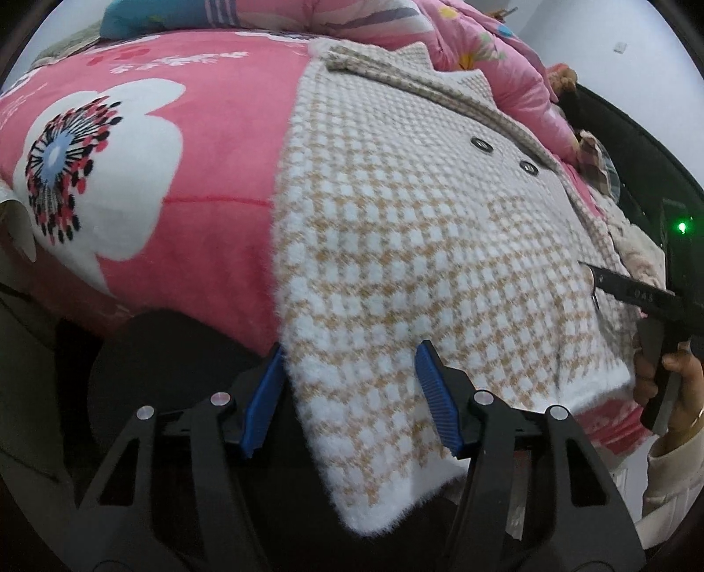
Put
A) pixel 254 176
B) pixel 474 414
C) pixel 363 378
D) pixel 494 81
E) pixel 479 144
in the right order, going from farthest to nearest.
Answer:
pixel 494 81 > pixel 479 144 > pixel 254 176 > pixel 363 378 > pixel 474 414

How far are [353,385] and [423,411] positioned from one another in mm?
34

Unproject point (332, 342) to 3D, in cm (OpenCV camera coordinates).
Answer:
(-0.8, 2.4, 10.0)

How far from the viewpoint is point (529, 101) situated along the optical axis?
1.770ft

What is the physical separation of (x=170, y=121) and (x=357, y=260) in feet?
0.501

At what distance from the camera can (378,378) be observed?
4.05 inches

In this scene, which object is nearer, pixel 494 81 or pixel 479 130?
pixel 479 130

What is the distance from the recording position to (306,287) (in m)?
0.104

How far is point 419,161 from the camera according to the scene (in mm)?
164

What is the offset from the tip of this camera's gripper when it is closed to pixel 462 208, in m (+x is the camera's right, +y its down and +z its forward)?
(0.062, -0.075, 0.011)

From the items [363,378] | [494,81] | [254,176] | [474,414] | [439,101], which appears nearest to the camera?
[474,414]

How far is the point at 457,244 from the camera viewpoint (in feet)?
0.426

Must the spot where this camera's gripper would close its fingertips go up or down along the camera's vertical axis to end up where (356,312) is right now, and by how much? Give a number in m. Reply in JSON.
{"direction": "up", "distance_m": 0.022}

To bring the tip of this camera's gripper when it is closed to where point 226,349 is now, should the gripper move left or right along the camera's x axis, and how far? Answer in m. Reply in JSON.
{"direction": "left", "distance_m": 0.061}

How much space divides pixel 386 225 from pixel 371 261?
0.020 metres

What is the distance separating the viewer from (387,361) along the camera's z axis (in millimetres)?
108

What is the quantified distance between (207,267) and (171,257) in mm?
23

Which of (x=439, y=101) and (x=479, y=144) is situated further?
(x=439, y=101)

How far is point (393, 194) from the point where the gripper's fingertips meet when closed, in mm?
82

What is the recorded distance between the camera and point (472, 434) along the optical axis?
6.3cm

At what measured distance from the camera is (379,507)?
3.02 inches

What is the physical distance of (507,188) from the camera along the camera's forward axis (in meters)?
0.185

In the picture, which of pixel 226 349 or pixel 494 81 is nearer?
pixel 226 349

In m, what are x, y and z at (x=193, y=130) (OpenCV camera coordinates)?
(-0.098, -0.092, 0.125)

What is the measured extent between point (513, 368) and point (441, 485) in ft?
0.224

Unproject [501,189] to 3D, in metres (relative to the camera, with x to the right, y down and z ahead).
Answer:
(0.117, -0.072, 0.184)

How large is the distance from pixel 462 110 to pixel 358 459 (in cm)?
36.7
